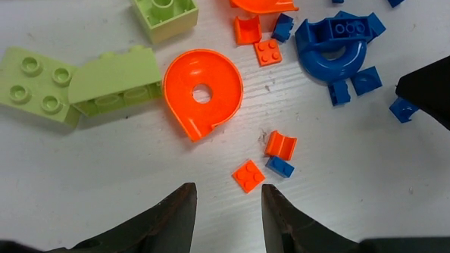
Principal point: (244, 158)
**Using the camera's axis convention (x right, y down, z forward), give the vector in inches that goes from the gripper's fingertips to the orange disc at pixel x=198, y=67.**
[-0.9, -2.8, 1.2]

